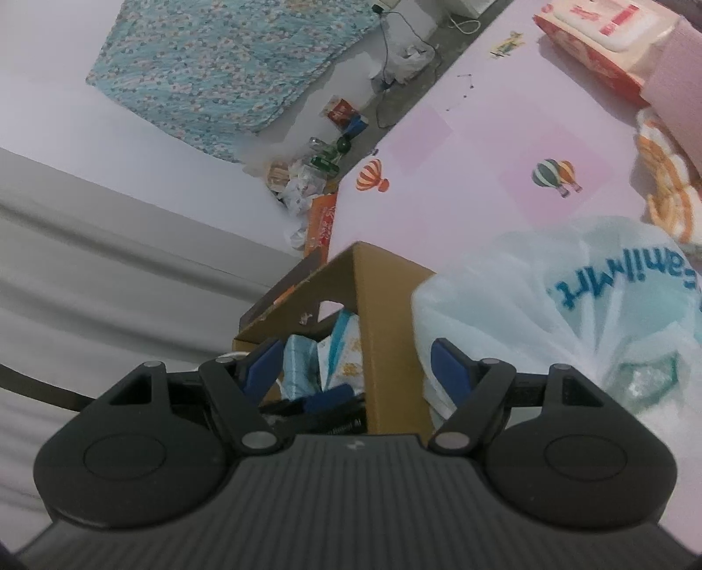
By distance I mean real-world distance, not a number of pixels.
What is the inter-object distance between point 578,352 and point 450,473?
13.0 centimetres

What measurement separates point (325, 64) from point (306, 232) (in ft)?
2.88

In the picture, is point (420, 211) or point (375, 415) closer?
point (375, 415)

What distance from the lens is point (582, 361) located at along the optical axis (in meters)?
0.13

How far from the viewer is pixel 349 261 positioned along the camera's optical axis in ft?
0.96

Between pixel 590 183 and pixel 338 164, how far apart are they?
5.068 ft

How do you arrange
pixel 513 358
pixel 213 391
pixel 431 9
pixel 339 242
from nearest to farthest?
1. pixel 213 391
2. pixel 513 358
3. pixel 339 242
4. pixel 431 9

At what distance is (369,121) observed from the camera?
5.097 ft

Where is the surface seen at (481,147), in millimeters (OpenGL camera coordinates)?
(148, 153, -347)

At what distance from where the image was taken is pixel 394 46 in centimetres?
129.6

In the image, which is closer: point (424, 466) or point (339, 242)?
point (424, 466)

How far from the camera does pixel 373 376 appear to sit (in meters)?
0.21

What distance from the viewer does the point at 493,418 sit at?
65mm

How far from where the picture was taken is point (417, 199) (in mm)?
419

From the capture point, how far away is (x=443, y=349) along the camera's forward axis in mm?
113

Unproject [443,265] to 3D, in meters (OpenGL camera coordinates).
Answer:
(0.097, 0.012, -0.356)

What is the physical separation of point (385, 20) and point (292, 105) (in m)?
0.65
